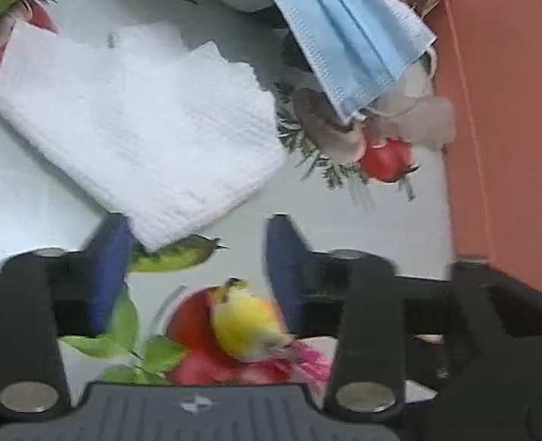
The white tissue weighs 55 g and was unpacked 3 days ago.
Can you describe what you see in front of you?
I see a pale surface printed with vegetables and leaves, with a white tissue and a blue face mask lying on it. My dark gripper fingers reach in from the bottom, and a small yellow item sits between them. A reddish-brown area runs along the right side.
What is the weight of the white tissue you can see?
The white tissue weighs 55 g.
The folded white tissue near [140, 127] is how far from the camera? Reply in plain English.
The depth of the folded white tissue near [140, 127] is 26.7 centimetres.
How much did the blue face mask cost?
Can't tell from the photo.
How far is the fruit-and-flower printed cloth near [18, 218] from where the picture was taken? Reply in plain English.
Measured from the camera, the fruit-and-flower printed cloth near [18, 218] is 22.3 centimetres away.
Depth estimate for the point near [245, 321], please. Reply in plain English.
From the lens, the point near [245, 321] is about 24.5 centimetres away.
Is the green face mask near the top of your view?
There is a face mask near the top, but it's blue rather than green.
